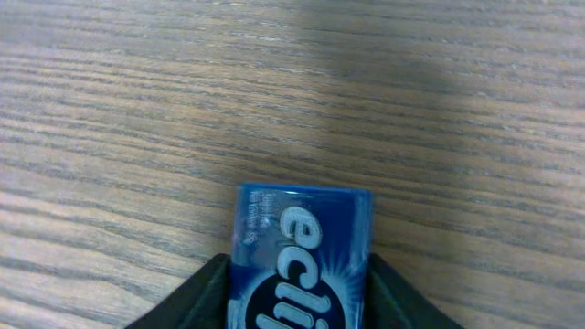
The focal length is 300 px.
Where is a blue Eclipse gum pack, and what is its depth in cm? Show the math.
Location: (303, 225)
Edges: (232, 254), (367, 264)
Span in pixels = sqrt((367 - 232)^2 + (264 - 254)^2) = 135 px
Physical span ≈ 3.6 cm
Depth = focal length * physical span / span in pixels = 300 * 3.6 / 135 = 8.0 cm
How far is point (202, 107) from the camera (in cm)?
11.4
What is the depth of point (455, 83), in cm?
10.3
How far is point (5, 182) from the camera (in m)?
0.120
